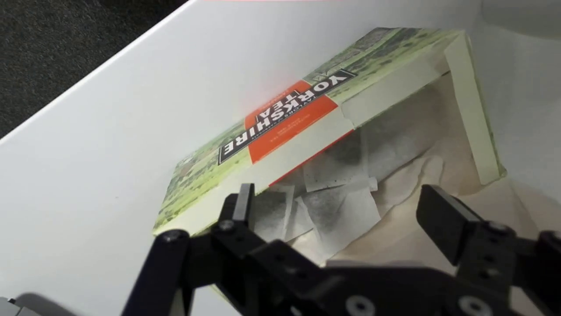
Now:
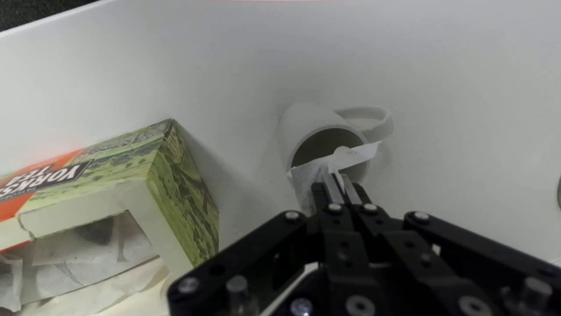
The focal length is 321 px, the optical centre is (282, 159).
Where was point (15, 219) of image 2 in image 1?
[339, 109]
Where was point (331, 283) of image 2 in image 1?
on the gripper
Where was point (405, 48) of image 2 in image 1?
out of view
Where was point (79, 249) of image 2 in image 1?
[339, 166]
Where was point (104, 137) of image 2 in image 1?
[318, 64]
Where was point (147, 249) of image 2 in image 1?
[393, 157]
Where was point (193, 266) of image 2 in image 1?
[490, 135]
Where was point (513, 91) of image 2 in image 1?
out of view
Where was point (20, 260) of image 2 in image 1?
[294, 185]
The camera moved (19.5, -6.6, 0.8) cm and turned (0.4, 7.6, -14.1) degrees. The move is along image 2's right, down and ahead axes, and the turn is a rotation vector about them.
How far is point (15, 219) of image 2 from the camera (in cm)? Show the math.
Same point in image 1: (339, 109)
Lens distortion: small
Without the rotation = (339, 109) rotated by (-0.4, -7.6, 14.1) degrees = (306, 122)
Disparity in x = 306 - 15 = 291 px
Pixels from centre = 306 - 282 = 24 px
Depth = (focal length · move right - pixels from centre · move ahead) / disparity = (321 · 19.5 - 24 · 0.8) / 291 = (6259.5 - 19.2) / 291 = 6240.3 / 291 = 21.4 cm
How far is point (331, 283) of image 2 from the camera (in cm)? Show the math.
Same point in image 1: it moves with the camera, so can't triangulate
Estimated depth ≈ 8.7 cm
